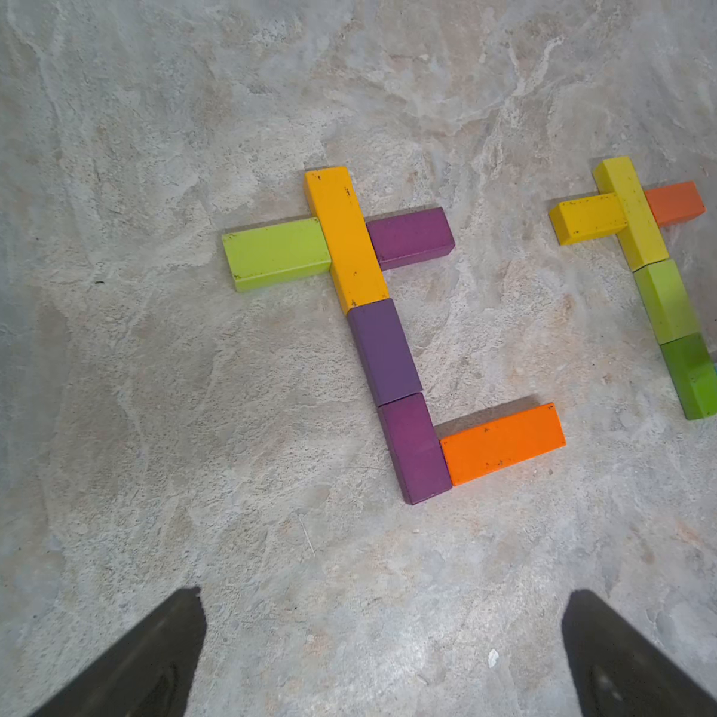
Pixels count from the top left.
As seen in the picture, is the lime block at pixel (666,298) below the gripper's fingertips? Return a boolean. False.
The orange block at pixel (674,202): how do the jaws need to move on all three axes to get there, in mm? Right: 242 mm; up: 58 mm; forward: 301 mm.
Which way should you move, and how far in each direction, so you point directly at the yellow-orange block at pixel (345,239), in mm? Left: 27 mm; up: 46 mm.
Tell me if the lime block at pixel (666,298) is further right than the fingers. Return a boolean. True
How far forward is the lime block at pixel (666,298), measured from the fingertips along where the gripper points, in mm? Roughly 245 mm.
